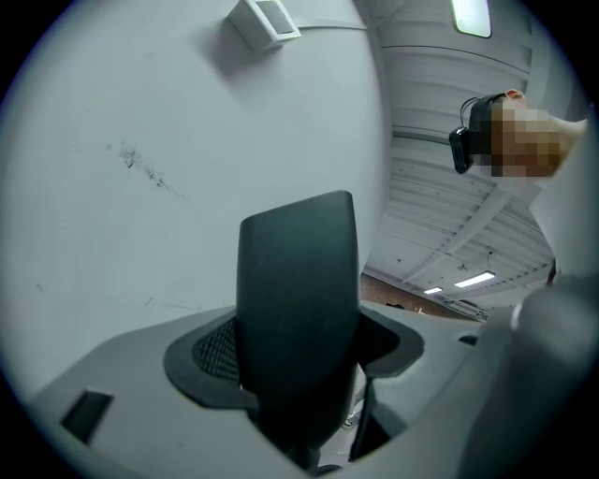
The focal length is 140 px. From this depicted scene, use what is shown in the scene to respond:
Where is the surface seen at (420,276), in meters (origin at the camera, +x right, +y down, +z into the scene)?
(4.074, 1.300, 3.827)

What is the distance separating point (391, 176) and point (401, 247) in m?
2.276

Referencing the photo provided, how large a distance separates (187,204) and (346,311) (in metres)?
0.202

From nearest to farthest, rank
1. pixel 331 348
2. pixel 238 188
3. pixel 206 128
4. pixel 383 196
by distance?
pixel 331 348 < pixel 206 128 < pixel 238 188 < pixel 383 196

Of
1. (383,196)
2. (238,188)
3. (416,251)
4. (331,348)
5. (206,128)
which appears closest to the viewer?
(331,348)

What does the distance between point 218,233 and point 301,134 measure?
248mm

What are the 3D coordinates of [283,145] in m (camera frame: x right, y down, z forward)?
(-0.030, -0.169, 0.229)

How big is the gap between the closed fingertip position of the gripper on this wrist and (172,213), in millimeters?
185

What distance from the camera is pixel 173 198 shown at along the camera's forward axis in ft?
0.433

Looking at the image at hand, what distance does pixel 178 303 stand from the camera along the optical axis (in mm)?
167

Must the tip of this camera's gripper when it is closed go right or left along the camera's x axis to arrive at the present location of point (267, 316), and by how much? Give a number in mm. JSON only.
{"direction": "left", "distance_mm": 28}

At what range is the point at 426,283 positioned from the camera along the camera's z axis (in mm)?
4091

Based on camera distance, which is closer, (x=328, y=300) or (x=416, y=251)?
(x=328, y=300)

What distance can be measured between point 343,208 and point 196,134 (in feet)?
0.621

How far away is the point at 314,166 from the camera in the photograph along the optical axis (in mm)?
320

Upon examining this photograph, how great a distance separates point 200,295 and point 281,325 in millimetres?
198

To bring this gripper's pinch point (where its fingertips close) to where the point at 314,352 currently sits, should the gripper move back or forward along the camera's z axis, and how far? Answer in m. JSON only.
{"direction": "back", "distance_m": 0.036}

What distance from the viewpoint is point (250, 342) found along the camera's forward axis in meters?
0.082

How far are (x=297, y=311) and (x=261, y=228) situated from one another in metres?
0.054

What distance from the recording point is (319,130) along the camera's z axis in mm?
287

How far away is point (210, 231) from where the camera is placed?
18.4cm

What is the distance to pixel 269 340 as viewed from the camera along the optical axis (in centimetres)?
8.0

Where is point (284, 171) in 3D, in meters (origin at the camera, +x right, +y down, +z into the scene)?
(-0.030, -0.127, 0.255)

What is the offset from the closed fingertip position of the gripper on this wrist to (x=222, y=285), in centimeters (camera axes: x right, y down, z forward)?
(-14.6, 3.2, 11.7)

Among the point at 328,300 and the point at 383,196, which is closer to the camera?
the point at 328,300

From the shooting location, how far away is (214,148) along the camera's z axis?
5.85 inches

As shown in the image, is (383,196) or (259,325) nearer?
(259,325)
